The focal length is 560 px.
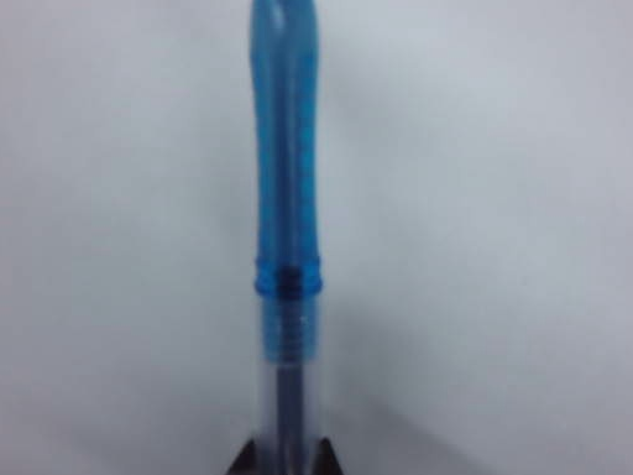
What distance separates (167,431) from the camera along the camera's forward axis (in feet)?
0.430

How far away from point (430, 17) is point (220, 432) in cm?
10.4

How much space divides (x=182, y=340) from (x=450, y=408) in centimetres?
6.4

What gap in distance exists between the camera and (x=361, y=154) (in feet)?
0.406

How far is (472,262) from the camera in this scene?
0.126m

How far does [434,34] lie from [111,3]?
69 millimetres

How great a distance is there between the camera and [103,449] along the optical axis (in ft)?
0.431

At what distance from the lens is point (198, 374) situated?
130mm

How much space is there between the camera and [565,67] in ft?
0.397

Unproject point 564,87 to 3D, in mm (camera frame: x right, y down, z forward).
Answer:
(54, -33, 122)

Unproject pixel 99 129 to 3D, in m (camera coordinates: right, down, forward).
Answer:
(-0.047, -0.023, 0.123)

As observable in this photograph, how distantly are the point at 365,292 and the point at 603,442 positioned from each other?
6.7 centimetres

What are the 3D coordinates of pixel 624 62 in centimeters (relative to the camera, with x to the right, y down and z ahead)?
(6.7, -3.8, 12.1)

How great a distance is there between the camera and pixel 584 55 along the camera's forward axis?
0.121m

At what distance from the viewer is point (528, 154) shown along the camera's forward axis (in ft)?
0.405

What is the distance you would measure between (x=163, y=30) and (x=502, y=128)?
7.6 cm

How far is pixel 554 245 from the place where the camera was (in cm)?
12.6

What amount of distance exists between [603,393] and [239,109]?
10.6 centimetres
